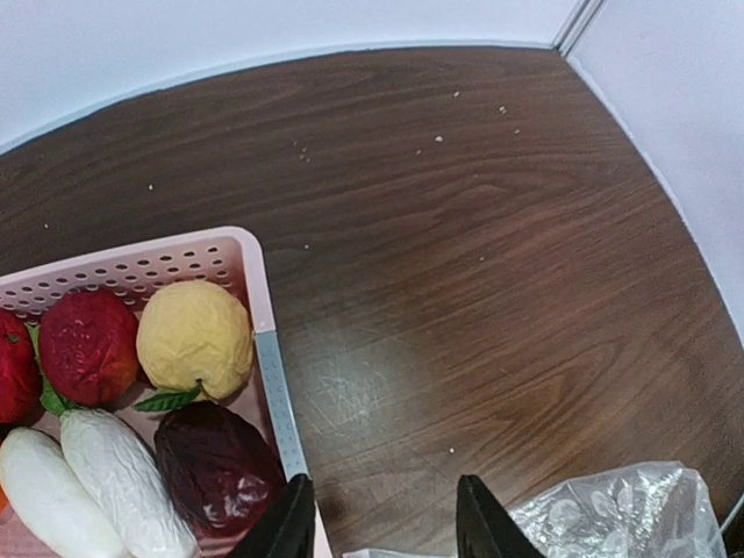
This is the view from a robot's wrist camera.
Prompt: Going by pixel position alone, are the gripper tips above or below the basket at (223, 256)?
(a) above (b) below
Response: b

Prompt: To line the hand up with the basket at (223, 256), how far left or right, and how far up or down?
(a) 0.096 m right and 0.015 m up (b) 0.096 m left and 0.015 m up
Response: b

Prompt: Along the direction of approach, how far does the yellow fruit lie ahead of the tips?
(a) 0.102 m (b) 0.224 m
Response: a

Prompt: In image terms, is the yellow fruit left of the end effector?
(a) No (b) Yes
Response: b

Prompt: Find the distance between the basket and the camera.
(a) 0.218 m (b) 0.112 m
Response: a

